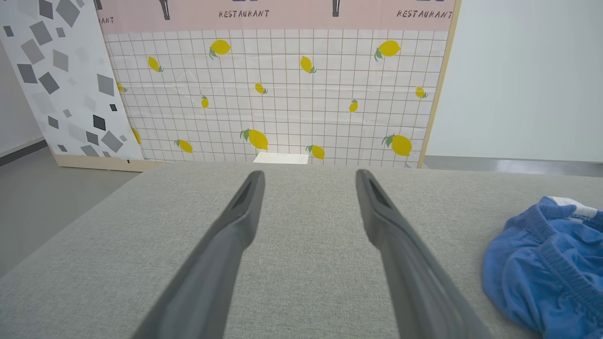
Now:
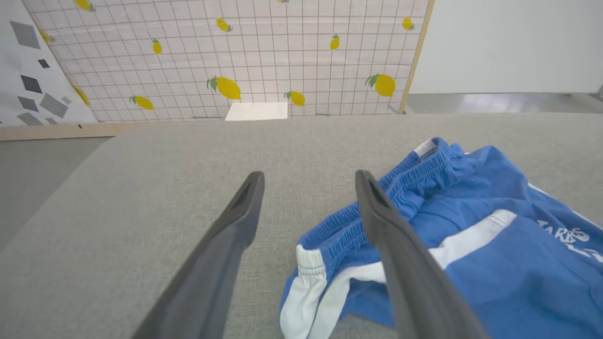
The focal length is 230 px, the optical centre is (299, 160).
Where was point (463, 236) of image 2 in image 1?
hidden
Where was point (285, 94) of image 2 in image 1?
[307, 147]
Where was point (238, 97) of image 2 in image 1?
[265, 147]
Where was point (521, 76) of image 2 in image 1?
[547, 144]
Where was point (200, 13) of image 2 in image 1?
[243, 79]
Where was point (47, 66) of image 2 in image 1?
[115, 109]
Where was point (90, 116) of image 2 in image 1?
[138, 153]
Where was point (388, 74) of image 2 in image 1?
[404, 135]
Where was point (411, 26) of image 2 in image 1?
[424, 94]
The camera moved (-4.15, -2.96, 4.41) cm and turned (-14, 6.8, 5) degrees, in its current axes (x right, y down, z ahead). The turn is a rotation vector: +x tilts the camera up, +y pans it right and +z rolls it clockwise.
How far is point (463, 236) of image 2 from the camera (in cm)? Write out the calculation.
Same point in image 1: hidden, so can't triangulate
Depth ≈ 18.8 cm
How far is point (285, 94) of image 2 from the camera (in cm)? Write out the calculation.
Same point in image 1: (307, 147)
Lens distortion: small
Without the rotation = (307, 147) rotated by (14, -6.8, -5) degrees = (276, 89)
Disparity in x = 276 − 285 = -9 px, too small to triangulate
Depth ≈ 89.3 cm
